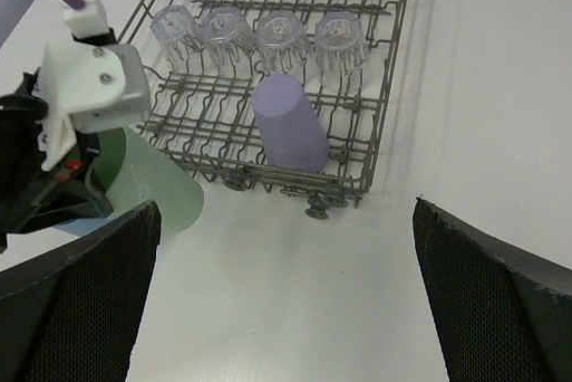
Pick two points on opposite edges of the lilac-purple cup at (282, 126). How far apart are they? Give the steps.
Physical size ~ 6.8 cm
Edges: (260, 133), (315, 117)
Size in the image = sqrt((315 - 260)**2 + (133 - 117)**2) = 57 px
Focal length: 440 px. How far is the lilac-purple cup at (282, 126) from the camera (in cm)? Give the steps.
Distance from the camera = focal length * physical size / size in the image = 440 * 6.8 / 57 = 52.5 cm
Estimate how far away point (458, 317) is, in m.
0.107
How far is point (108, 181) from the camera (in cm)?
34.2
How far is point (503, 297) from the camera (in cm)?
8.4
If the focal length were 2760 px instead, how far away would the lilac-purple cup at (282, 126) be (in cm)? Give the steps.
Distance from the camera = focal length * physical size / size in the image = 2760 * 6.8 / 57 = 329.3 cm
